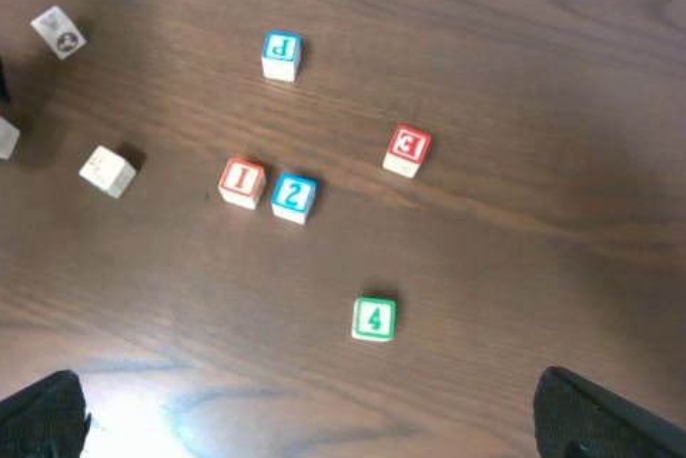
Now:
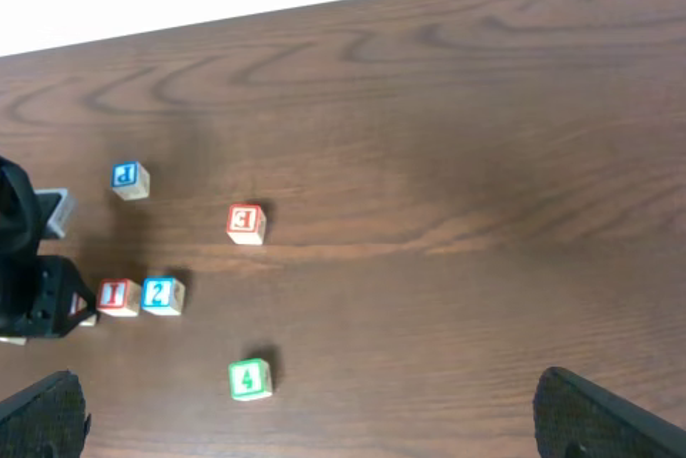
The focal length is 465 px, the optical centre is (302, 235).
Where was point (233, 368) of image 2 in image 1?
[362, 303]
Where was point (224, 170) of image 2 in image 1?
[387, 81]
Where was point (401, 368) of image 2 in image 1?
[530, 359]
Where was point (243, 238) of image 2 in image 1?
[396, 165]
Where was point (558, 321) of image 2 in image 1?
out of view
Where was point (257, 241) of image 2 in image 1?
[409, 174]
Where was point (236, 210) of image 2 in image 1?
[403, 132]
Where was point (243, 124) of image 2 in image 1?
[419, 37]
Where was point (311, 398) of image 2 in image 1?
[426, 359]
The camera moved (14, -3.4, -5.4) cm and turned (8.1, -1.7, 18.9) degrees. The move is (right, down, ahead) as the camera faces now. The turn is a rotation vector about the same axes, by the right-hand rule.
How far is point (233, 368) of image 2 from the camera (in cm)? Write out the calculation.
In image 1: (362, 303)
Lens distortion: small
Corrected for the turn = (362, 303) rotated by (-8.1, 1.7, -18.9) degrees = (408, 345)
Disparity in x = 408 - 233 = 175 px
Pixels from centre = 408 - 302 = 106 px
Depth = (focal length * move right - pixels from centre * move ahead) / disparity = (465 * 14 - 106 * (-5.4)) / 175 = (6510 - (-572.4)) / 175 = 7082.4 / 175 = 40.5 cm
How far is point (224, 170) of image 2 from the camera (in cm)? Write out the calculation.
In image 1: (387, 81)
Lens distortion: small
Corrected for the turn = (387, 81) rotated by (-8.1, 1.7, -18.9) degrees = (355, 129)
Disparity in x = 355 - 224 = 131 px
Pixels from centre = 355 - 302 = 53 px
Depth = (focal length * move right - pixels from centre * move ahead) / disparity = (465 * 14 - 53 * (-5.4)) / 131 = (6510 - (-286.2)) / 131 = 6796.2 / 131 = 51.9 cm
